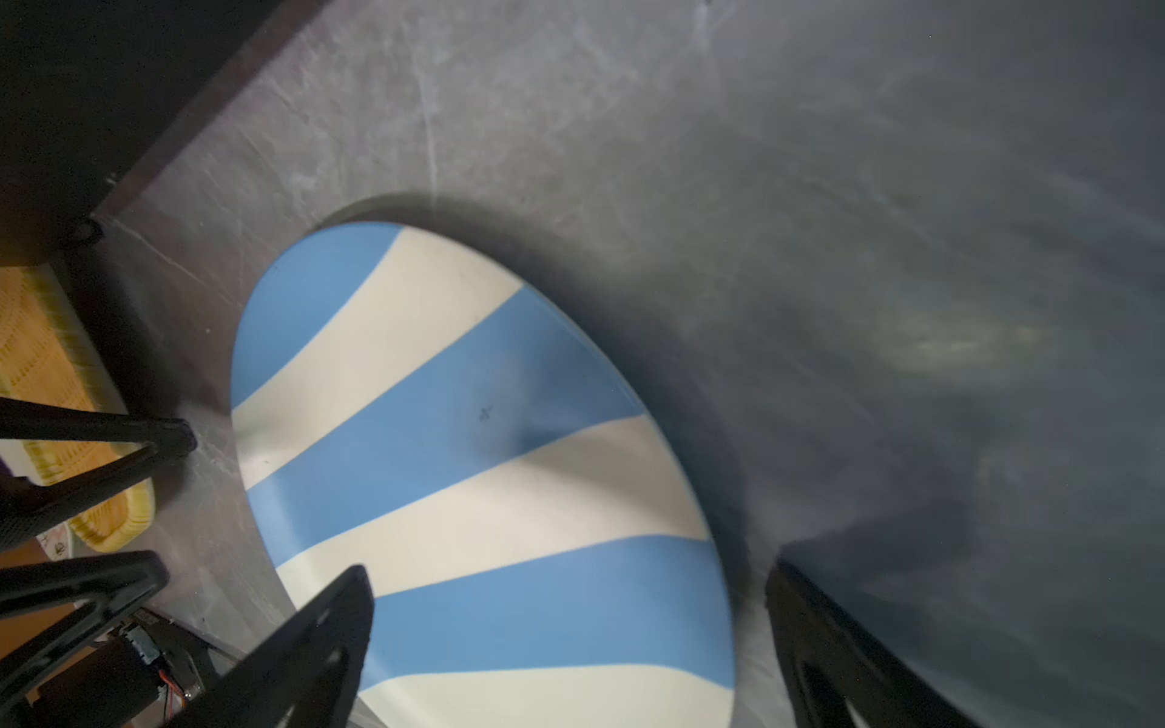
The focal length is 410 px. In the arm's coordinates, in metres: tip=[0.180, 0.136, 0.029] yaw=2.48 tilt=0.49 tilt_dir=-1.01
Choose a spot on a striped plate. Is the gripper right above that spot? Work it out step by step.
Striped plate: pixel (455, 453)
Where the gripper would land: (600, 539)
Gap right in the picture: about -0.050 m
Gap up in the picture: about 0.010 m
Picture right, in the arm's axes = (cos(yaw), sin(yaw)) = (cos(2.48), sin(2.48)) = (-0.789, 0.614)
Picture up, in the arm's axes = (-sin(yaw), cos(yaw)) = (-0.614, -0.789)
Move = gap right * picture right + gap up * picture up = -0.050 * (-0.789, 0.614) + 0.010 * (-0.614, -0.789) = (0.033, -0.039) m
Goal = tip + move = (0.180, 0.136) + (0.033, -0.039) = (0.213, 0.097) m
Length of the move = sqrt(0.033^2 + (-0.039)^2) = 0.051 m
Lined up (within 0.02 m)? 0.051 >= 0.02, so no
